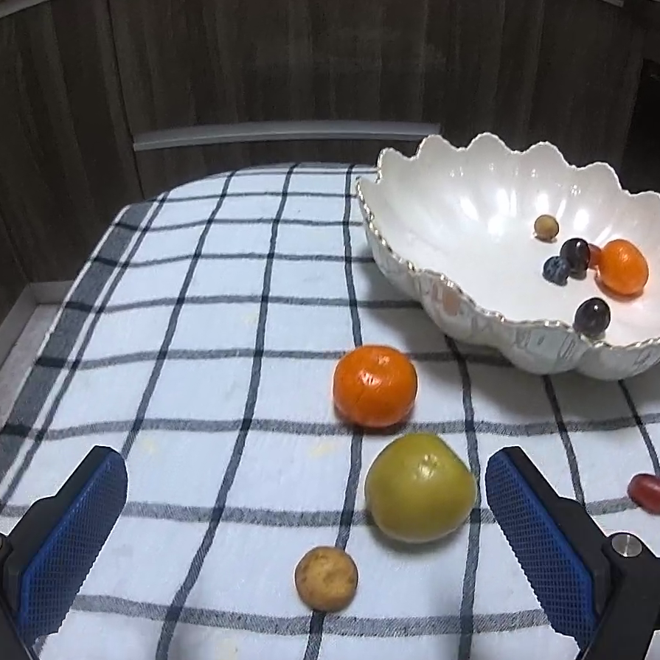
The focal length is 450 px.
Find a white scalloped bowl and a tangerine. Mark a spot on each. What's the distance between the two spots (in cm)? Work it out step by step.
White scalloped bowl: pixel (448, 215), depth ~ 37.4 cm
Tangerine: pixel (374, 382), depth ~ 22.1 cm
Offset across the image ~ 15.3 cm
Depth offset = 37.4 - 22.1 = 15.3 cm
Straight-line distance = sqrt(offset across the image**2 + depth offset**2) = sqrt(15.3**2 + 15.3**2) = 21.6 cm
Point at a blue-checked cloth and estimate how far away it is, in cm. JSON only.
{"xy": [194, 345], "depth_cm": 28.1}
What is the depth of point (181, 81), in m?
0.699
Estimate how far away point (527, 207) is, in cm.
37.9
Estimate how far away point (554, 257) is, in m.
0.313
